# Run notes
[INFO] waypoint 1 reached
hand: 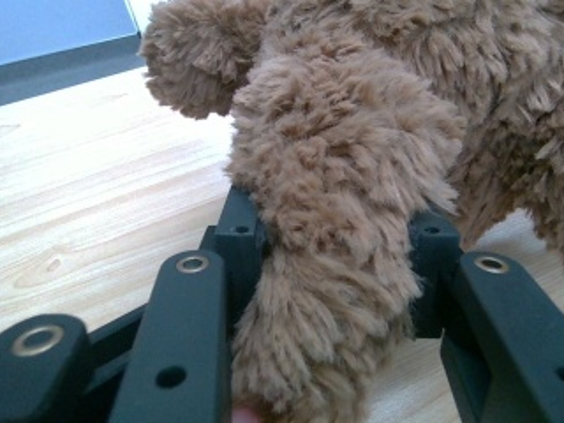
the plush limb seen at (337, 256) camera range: 8.1 cm
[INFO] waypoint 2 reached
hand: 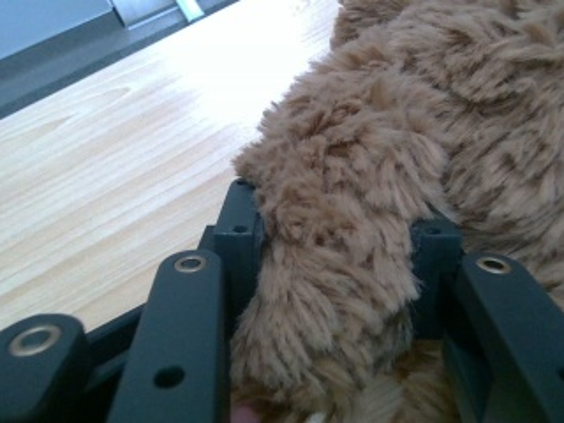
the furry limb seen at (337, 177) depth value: 9.0 cm
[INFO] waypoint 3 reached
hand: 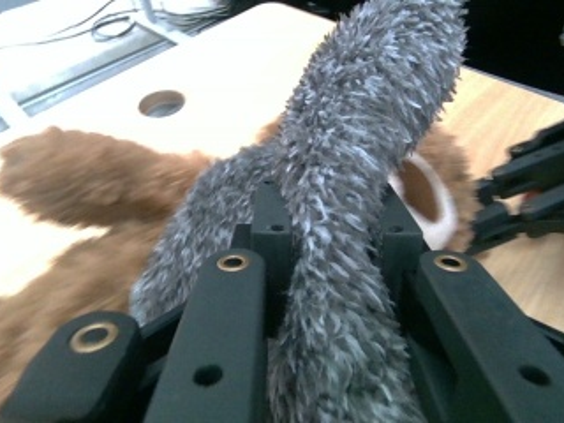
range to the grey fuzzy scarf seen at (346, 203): 8.5 cm
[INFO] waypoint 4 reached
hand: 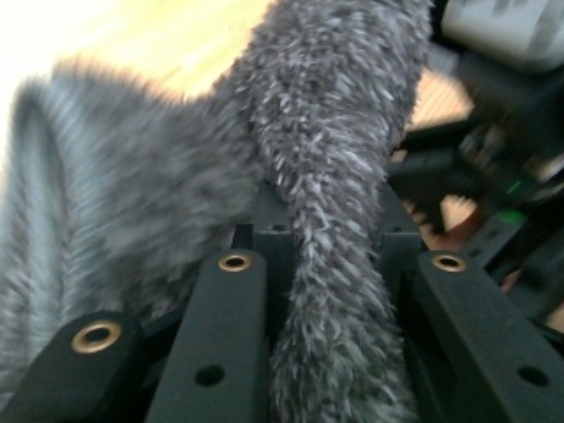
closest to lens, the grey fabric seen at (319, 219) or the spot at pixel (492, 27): the grey fabric seen at (319, 219)
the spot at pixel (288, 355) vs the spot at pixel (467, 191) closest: the spot at pixel (288, 355)
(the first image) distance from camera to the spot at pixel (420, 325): 8.7 cm
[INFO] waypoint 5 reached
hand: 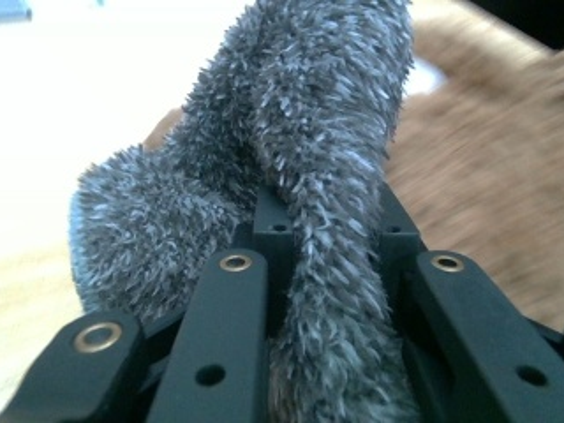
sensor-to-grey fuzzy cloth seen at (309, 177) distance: 8.9 cm
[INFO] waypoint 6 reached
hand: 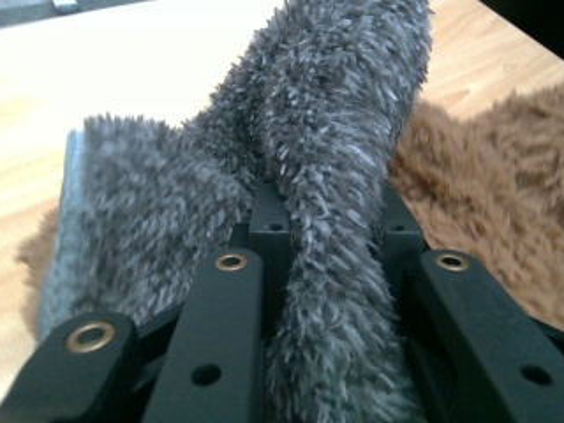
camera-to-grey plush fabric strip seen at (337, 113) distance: 9.6 cm
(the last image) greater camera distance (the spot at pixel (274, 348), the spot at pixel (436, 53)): the spot at pixel (436, 53)
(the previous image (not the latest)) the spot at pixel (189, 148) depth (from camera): 13.4 cm
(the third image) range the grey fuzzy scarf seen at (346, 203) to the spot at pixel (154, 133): 32.0 cm
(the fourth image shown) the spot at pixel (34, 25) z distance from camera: 32.3 cm
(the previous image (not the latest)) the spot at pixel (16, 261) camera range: 20.2 cm
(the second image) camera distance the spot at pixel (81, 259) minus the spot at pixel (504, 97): 13.6 cm
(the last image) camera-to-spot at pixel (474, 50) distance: 37.8 cm
